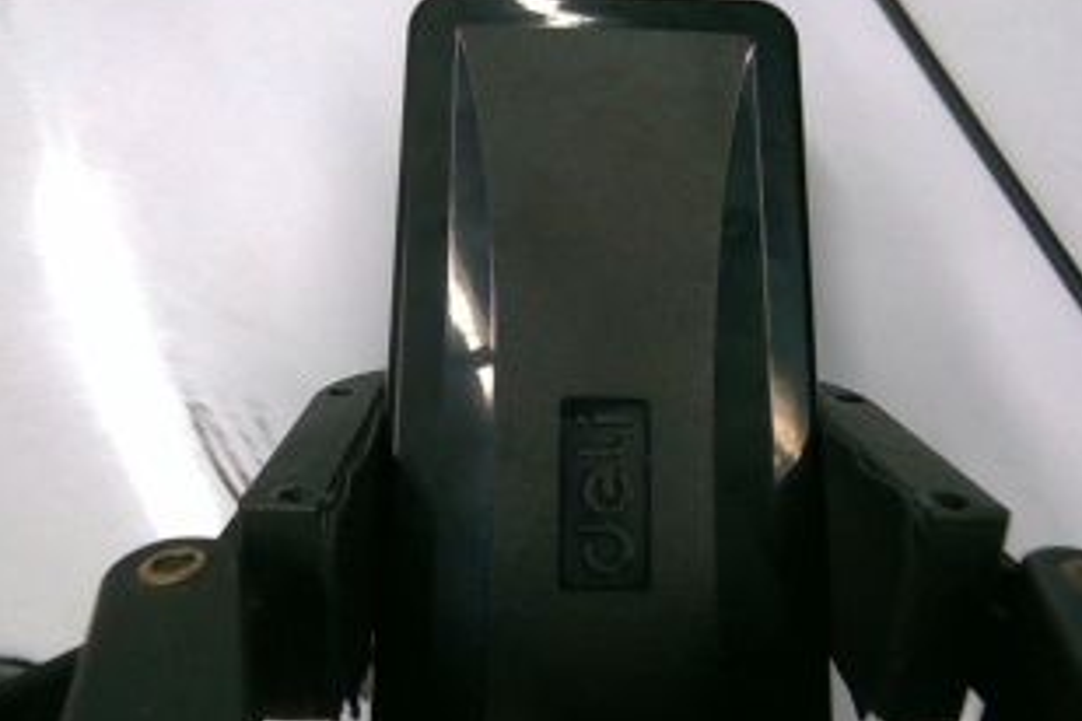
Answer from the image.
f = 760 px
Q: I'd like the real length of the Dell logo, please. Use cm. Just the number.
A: 2
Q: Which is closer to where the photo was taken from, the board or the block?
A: block
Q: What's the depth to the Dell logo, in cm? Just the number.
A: 8
